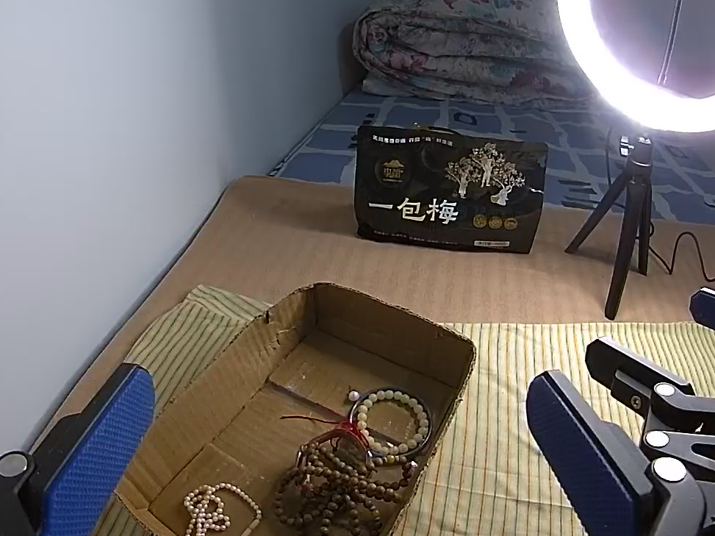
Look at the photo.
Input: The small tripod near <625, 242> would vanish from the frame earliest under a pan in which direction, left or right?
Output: left
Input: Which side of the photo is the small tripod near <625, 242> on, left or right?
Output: right
